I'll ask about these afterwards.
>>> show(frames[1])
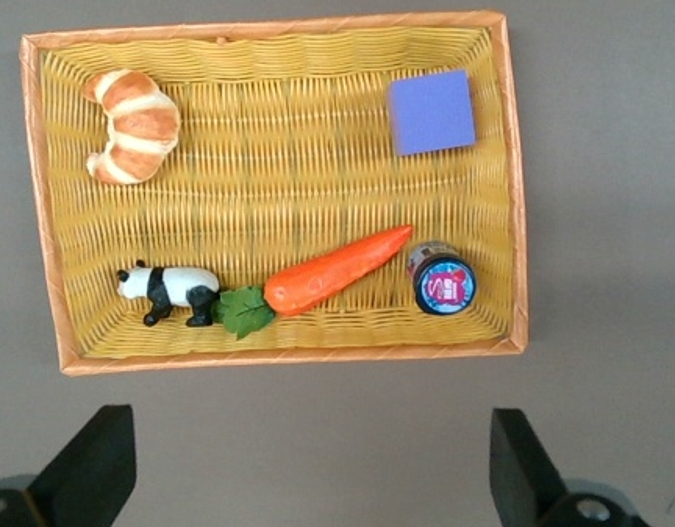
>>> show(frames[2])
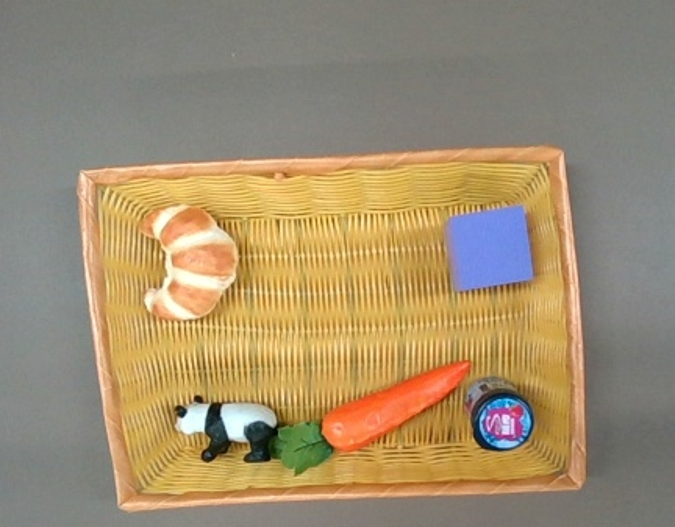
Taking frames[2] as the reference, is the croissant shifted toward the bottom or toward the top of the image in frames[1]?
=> toward the top
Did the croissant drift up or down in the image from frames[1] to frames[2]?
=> down
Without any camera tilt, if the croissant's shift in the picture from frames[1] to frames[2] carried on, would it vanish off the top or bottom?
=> bottom
